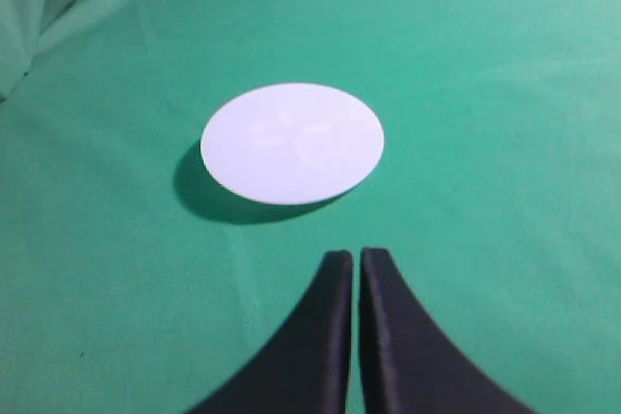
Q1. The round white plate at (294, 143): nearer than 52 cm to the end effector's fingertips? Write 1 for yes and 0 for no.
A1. 1

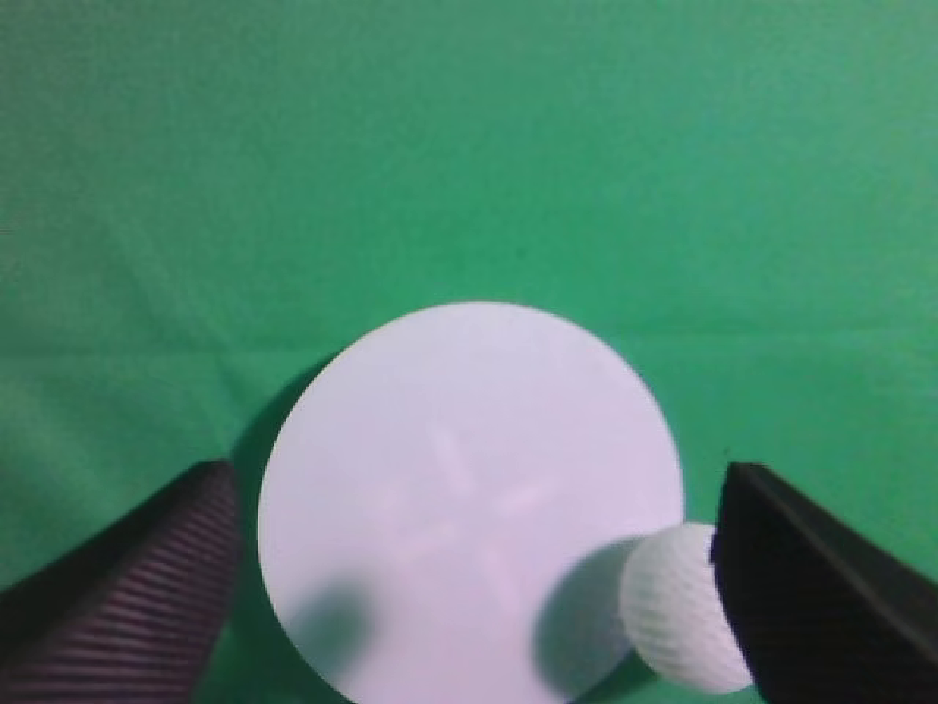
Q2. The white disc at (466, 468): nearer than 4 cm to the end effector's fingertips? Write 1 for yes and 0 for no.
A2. 0

